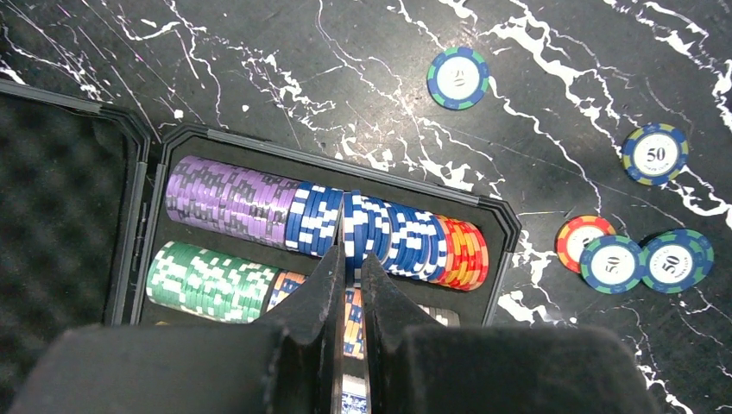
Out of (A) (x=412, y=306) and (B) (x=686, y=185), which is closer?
(A) (x=412, y=306)

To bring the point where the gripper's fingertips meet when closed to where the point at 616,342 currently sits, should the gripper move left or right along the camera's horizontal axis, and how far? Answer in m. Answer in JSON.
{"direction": "right", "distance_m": 0.026}

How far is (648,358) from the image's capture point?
0.259 metres

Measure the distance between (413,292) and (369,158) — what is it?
9.7 cm

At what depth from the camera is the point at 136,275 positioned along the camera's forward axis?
22.1cm

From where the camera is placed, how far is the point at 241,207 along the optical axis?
0.641 feet

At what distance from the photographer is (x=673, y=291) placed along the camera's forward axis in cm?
24.6

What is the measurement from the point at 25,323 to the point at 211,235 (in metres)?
0.116

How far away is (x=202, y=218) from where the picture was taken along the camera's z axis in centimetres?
20.1

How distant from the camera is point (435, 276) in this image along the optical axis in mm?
202

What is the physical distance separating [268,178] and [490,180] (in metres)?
0.147

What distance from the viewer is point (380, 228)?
0.195m

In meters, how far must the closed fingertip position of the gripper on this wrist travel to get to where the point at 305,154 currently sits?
0.080

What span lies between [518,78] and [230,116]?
0.195m

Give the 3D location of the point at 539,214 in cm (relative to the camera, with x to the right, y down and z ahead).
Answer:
(12.3, 0.2, 25.2)

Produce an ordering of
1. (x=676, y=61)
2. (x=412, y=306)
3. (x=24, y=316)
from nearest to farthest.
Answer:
(x=412, y=306) → (x=24, y=316) → (x=676, y=61)

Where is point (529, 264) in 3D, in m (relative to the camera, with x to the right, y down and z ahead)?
(0.118, 0.037, 0.257)

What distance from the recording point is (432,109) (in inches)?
9.81

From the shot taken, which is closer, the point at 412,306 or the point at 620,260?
the point at 412,306

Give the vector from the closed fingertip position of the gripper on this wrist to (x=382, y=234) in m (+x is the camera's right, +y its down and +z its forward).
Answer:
(0.015, -0.005, 0.046)

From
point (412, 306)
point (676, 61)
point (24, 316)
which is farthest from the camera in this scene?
point (676, 61)

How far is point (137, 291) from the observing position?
0.222 meters

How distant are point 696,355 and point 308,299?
1.009 feet

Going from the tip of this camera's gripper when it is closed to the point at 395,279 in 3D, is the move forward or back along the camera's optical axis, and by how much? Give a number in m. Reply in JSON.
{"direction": "forward", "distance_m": 0.061}

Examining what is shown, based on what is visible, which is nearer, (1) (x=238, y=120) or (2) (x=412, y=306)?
(2) (x=412, y=306)

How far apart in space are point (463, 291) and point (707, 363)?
0.649 feet

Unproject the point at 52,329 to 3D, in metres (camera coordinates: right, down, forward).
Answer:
(-0.182, 0.070, 0.218)
